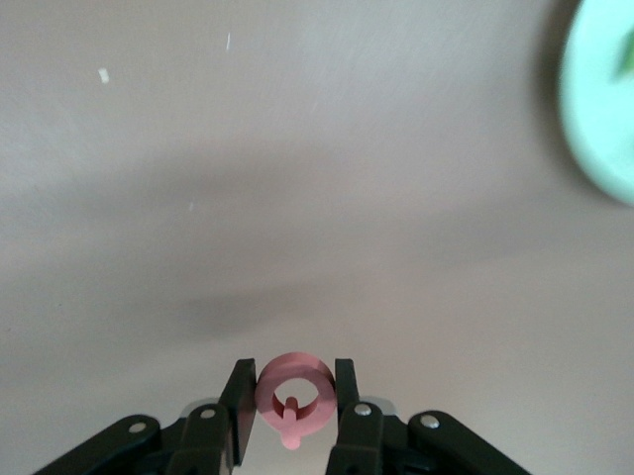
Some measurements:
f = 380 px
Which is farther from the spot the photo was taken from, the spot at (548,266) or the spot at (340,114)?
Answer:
The spot at (548,266)
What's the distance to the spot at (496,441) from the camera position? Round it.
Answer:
About 14 inches
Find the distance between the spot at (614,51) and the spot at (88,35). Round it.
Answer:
About 13 inches
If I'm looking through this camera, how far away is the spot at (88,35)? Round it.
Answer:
About 9 inches
